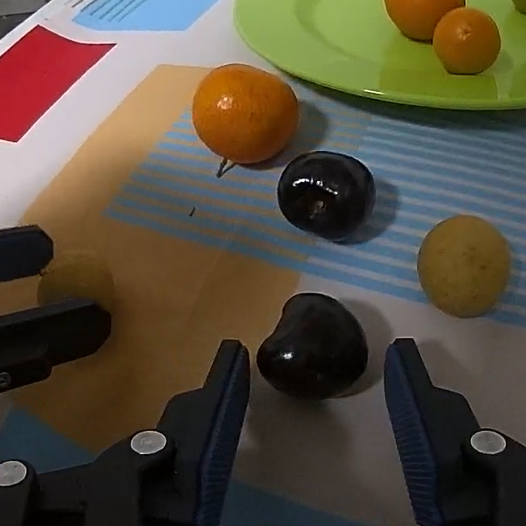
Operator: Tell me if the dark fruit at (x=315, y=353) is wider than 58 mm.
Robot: no
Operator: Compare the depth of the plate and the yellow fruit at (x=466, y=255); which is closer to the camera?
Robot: yellow fruit
